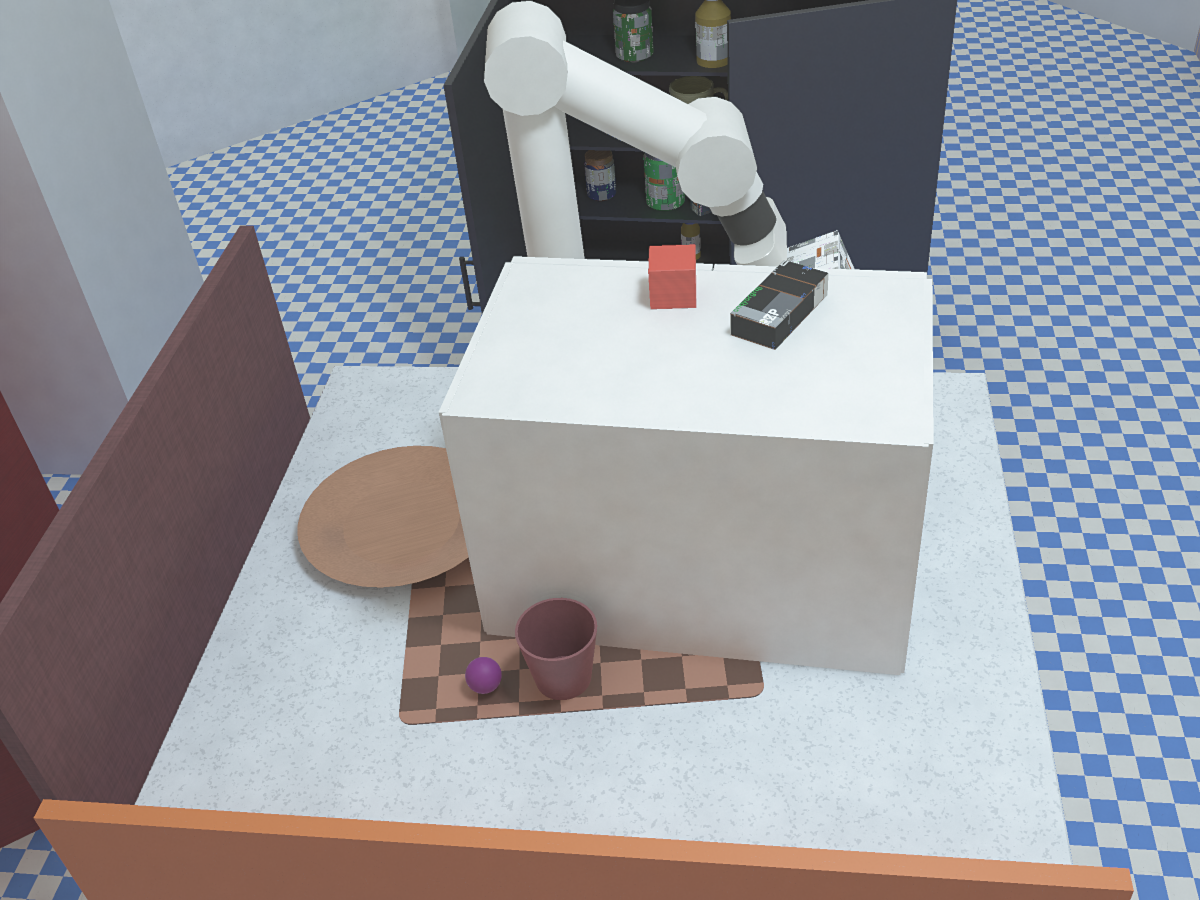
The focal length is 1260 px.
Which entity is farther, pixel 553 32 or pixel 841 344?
pixel 553 32

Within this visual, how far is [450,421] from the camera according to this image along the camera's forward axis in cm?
123.4

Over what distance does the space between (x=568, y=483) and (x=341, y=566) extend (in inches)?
15.85

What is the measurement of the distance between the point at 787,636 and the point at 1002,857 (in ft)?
0.995

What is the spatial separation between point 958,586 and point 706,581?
0.329 metres

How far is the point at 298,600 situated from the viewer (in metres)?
1.510

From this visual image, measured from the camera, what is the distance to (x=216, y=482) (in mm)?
1635

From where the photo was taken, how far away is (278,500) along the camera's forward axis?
64.94 inches

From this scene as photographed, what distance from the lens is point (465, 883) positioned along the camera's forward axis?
1.133 m

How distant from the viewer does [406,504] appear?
5.298ft

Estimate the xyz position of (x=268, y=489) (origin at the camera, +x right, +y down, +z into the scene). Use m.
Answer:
(-0.475, 0.057, 1.803)

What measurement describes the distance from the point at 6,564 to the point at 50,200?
673mm

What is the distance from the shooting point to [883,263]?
8.380 ft

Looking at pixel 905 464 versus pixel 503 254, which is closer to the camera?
pixel 905 464

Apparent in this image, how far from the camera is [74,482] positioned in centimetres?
266.2

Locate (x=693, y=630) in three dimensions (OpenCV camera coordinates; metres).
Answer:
(0.102, 0.197, 1.370)

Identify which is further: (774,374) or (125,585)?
(125,585)

